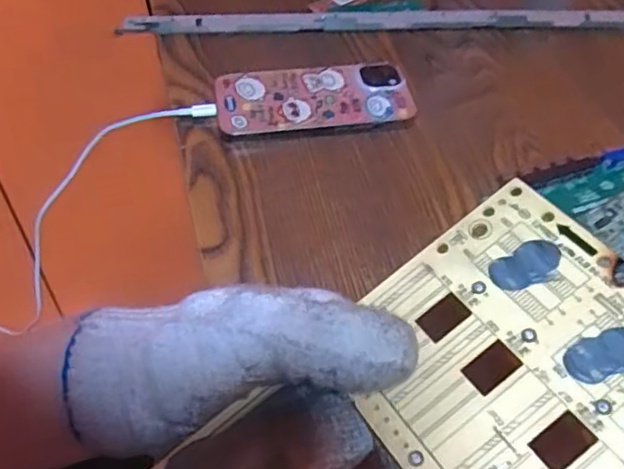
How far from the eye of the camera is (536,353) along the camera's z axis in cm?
19.7

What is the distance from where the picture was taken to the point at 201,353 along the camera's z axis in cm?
21.4

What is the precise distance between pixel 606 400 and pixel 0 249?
1.00 metres

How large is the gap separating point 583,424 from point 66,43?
0.67 metres

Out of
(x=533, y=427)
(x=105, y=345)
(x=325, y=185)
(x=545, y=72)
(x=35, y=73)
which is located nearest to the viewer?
(x=533, y=427)

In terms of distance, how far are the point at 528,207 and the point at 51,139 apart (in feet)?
2.53

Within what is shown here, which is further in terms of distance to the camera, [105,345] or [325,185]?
[325,185]

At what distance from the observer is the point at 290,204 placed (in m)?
0.41

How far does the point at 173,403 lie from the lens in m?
0.22

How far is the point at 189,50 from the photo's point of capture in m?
0.56

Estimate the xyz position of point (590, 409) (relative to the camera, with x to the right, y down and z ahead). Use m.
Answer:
(0.081, 0.051, 0.184)

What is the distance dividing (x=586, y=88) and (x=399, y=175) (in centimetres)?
18.7

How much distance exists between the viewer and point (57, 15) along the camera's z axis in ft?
2.12

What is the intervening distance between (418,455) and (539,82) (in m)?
0.39

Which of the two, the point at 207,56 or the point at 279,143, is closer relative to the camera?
the point at 279,143

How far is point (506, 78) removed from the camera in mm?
504

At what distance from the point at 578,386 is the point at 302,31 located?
0.43 meters

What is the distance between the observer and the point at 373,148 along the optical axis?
0.44 metres

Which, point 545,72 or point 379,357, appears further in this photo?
point 545,72

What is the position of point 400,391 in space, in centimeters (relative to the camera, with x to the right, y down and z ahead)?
(2.9, 5.1, 20.4)

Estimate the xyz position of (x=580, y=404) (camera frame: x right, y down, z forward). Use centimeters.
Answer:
(7.9, 5.0, 18.6)

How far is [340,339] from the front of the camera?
19.8cm

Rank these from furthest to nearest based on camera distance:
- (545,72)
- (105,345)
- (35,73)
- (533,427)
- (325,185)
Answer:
1. (35,73)
2. (545,72)
3. (325,185)
4. (105,345)
5. (533,427)
